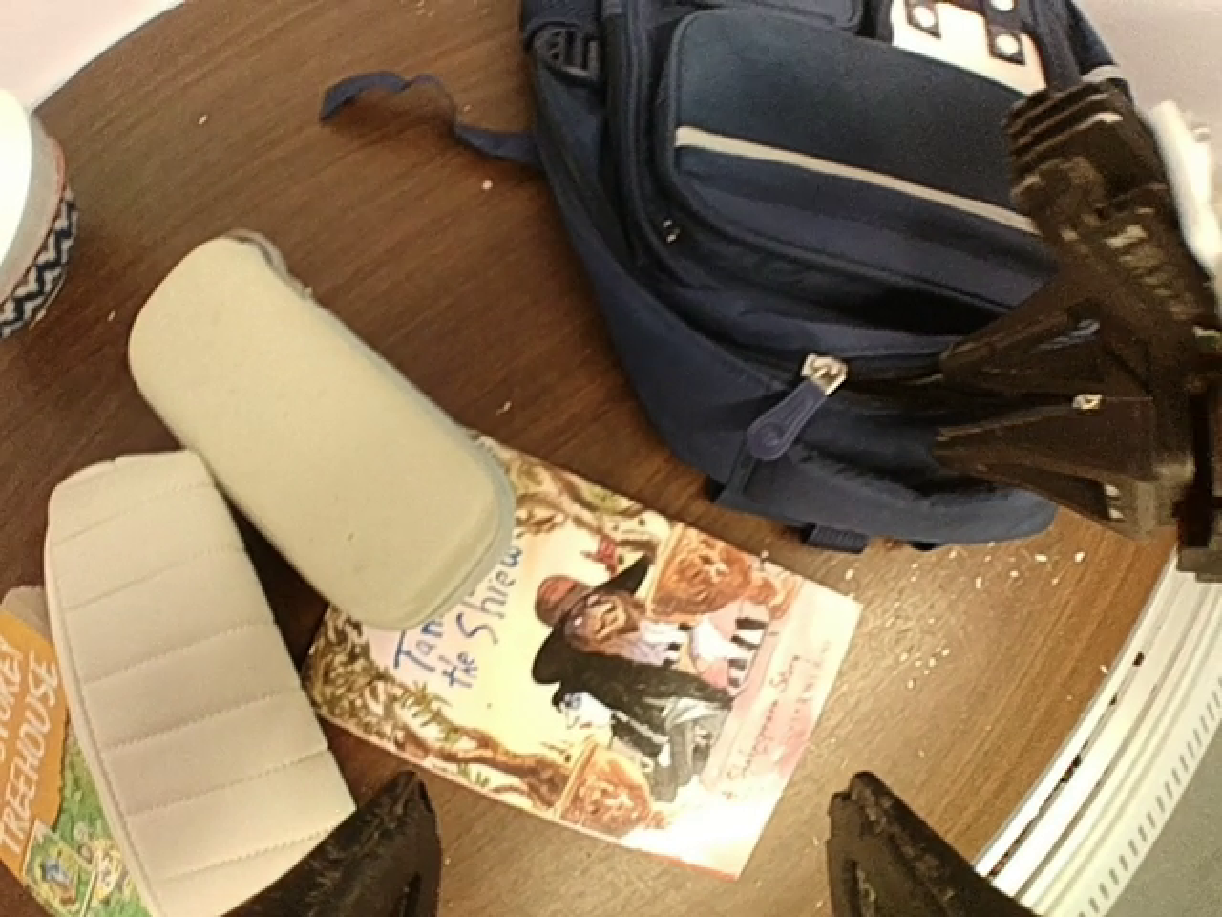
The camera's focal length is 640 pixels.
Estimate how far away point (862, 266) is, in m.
0.224
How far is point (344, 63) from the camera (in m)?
0.286
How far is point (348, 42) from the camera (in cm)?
28.9
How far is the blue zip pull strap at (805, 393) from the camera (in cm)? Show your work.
True span ≈ 4.2 cm
Opposite edges: (755, 455), (835, 358)
Span in the image = √((835 − 755)² + (455 − 358)²) = 126 px
Distance from the camera = focal length × true span / span in the image = 640 × 4.2 / 126 = 21.3 cm
